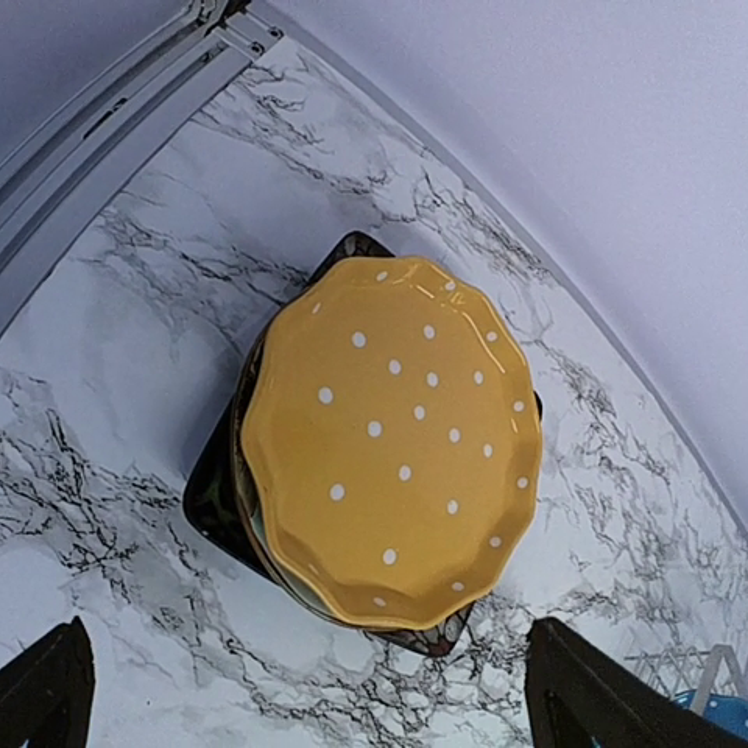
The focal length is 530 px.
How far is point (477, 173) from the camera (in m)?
0.402
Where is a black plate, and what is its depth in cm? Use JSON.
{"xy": [212, 496], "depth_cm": 23.8}
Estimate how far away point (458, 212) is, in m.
0.380
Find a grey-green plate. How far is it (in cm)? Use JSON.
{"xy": [257, 538], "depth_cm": 22.8}
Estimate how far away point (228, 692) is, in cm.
24.3
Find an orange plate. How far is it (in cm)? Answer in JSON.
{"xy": [395, 438], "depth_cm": 27.0}
